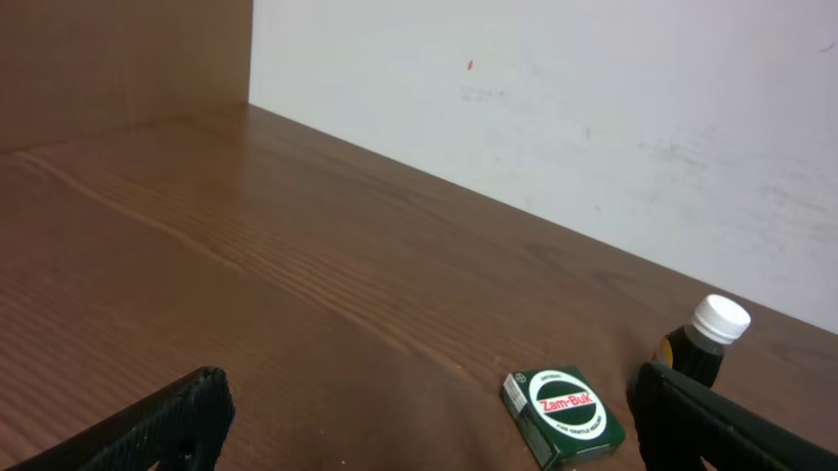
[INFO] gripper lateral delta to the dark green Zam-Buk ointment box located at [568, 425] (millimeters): 97 right
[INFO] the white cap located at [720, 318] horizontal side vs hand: right
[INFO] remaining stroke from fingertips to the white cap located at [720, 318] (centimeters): 16
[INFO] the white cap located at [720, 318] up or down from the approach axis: down
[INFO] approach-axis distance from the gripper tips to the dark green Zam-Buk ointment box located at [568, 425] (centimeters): 13
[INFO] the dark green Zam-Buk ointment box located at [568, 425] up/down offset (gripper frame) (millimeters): 163 down
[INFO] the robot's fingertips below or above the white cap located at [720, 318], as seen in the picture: below
